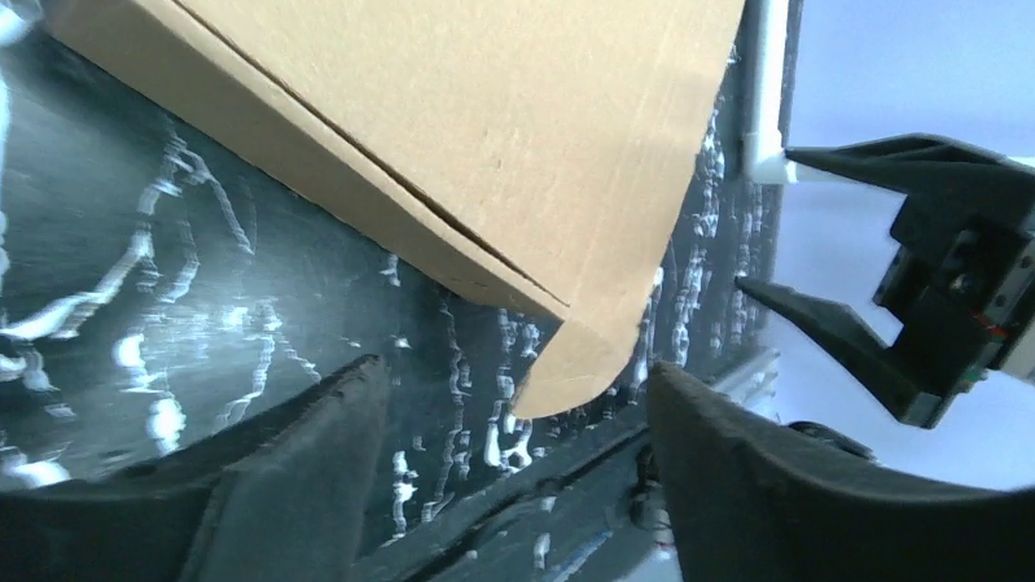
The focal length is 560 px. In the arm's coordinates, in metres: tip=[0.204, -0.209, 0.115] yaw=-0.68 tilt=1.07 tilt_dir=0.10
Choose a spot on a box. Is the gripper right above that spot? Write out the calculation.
Box: at (499, 110)
Going straight down, the gripper lands at: (298, 315)
Offset right in the image ≈ 0.042 m
Offset up in the image ≈ 0.072 m
Image right, in the arm's axes = (cos(yaw), sin(yaw)) = (cos(-0.68), sin(-0.68)) = (0.778, -0.629)
Image up, in the arm's axes = (-sin(yaw), cos(yaw)) = (0.629, 0.778)
Move = offset right × image right + offset up × image up = 0.042 × (0.778, -0.629) + 0.072 × (0.629, 0.778) = (0.078, 0.030) m
New position = tip + move = (0.204, -0.209) + (0.078, 0.030) = (0.282, -0.179) m
Length of the move = √(0.078² + 0.030²) = 0.084 m
Lined up (within 0.02 m)? 0.084 ≥ 0.02, so no
